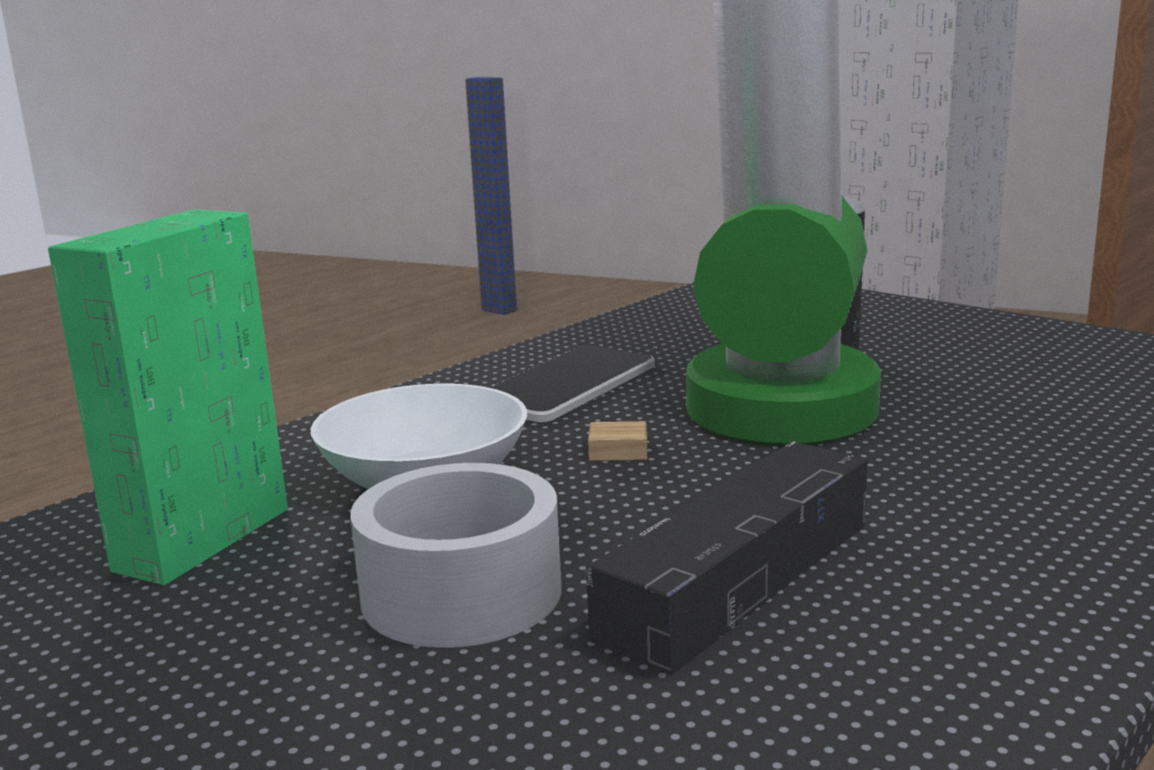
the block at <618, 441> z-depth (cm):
70.5
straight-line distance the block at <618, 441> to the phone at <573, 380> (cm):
13.6
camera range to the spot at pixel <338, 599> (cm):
56.3
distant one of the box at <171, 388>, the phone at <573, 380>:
phone
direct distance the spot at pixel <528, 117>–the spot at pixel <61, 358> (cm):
183.0
